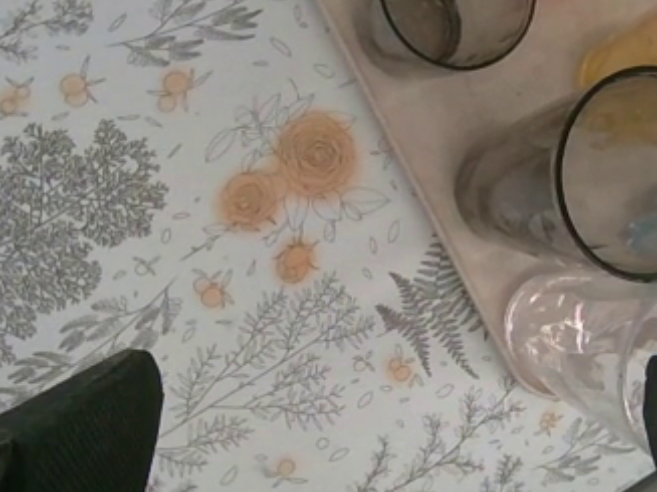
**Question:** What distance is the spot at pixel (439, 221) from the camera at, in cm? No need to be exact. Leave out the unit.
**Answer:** 42

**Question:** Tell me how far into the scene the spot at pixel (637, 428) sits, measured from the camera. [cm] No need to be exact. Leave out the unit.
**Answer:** 30

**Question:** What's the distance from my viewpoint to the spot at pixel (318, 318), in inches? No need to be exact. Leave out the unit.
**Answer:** 16

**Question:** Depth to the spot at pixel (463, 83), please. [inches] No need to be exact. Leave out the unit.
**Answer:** 17

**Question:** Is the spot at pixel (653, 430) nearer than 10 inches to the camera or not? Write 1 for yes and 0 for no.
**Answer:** 1

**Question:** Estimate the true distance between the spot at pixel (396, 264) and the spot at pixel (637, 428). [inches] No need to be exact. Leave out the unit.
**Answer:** 6

